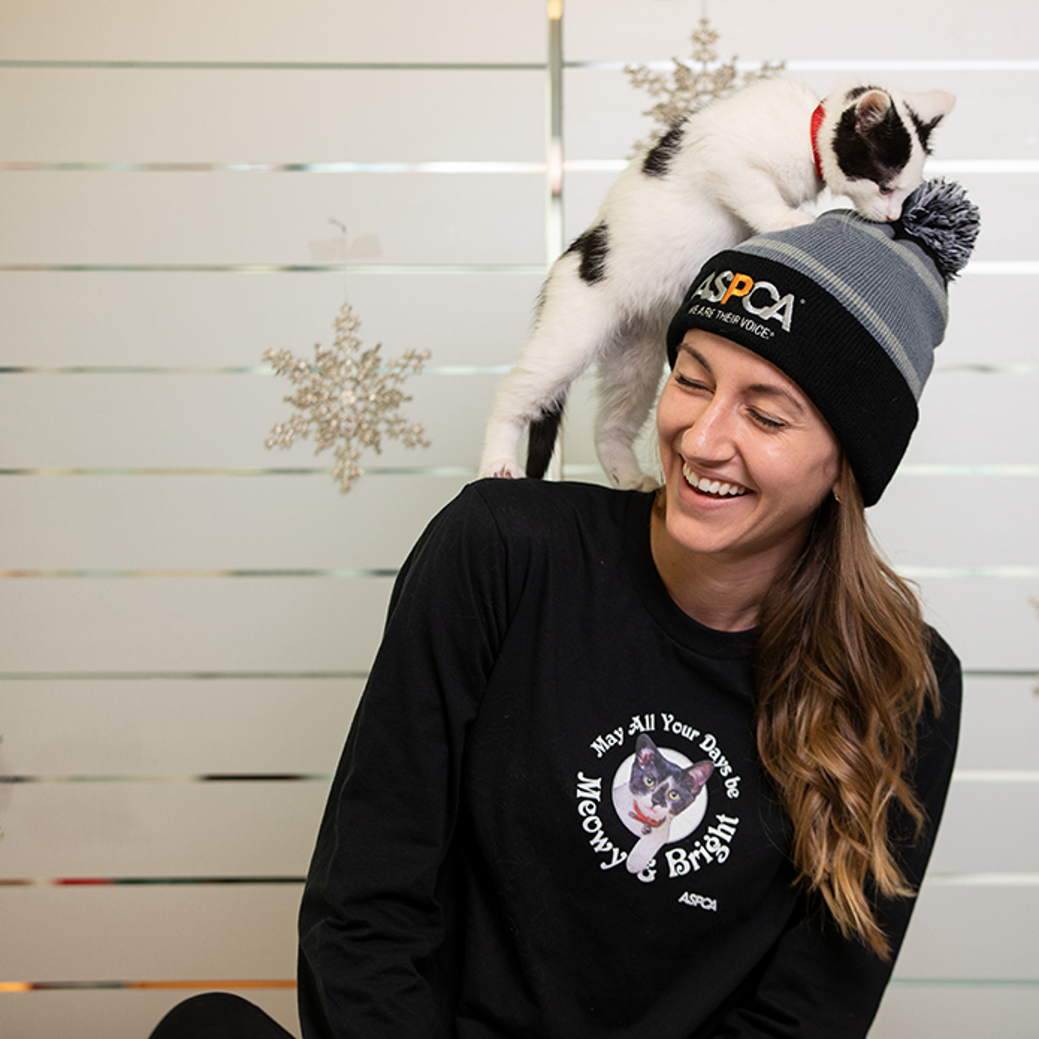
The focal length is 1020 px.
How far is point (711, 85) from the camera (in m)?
1.742
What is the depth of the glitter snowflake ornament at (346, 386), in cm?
178.0
